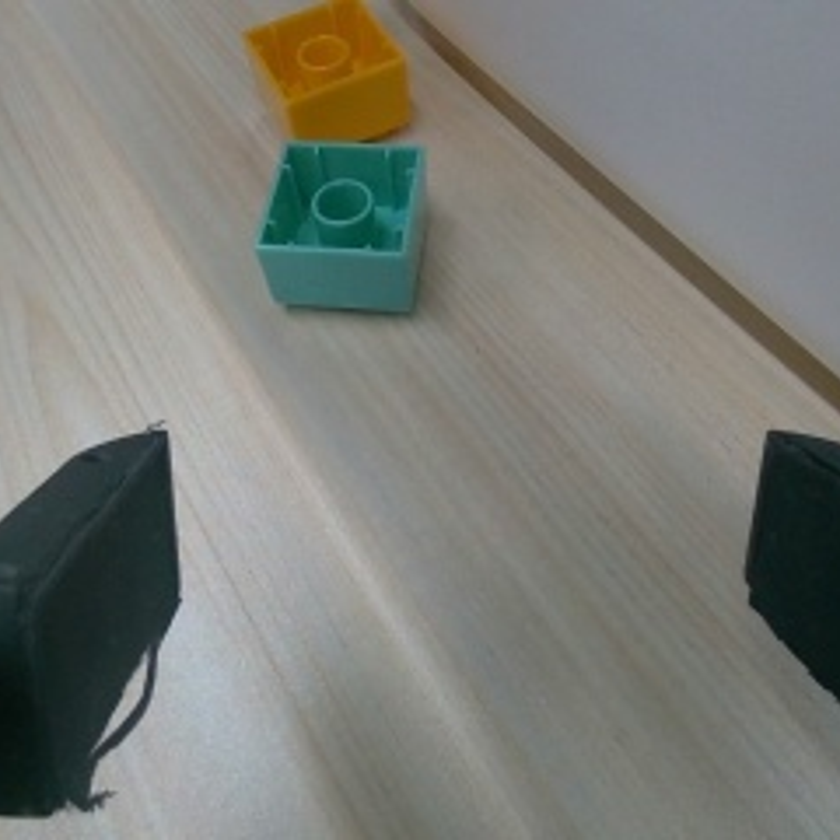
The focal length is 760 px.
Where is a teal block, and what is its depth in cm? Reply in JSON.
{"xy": [341, 236], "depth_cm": 16.1}
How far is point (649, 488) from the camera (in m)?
0.147
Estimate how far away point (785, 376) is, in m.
0.156
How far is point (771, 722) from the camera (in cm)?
12.5
